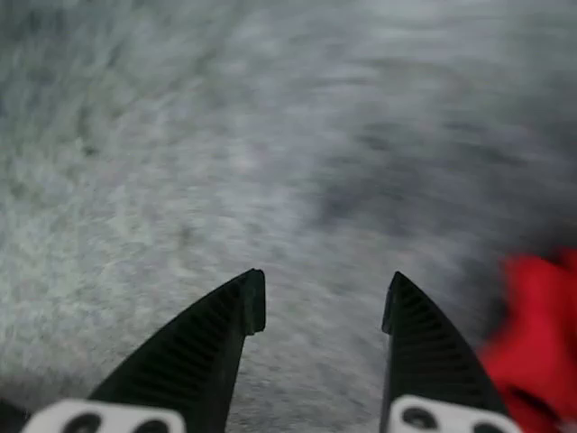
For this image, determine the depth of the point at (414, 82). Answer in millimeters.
129 mm
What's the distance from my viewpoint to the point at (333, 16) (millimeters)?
122 mm
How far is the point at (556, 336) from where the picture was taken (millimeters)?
123 mm
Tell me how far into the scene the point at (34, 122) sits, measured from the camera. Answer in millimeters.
138 mm
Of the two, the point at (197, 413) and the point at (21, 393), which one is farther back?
the point at (21, 393)
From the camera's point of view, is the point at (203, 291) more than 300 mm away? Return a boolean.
false
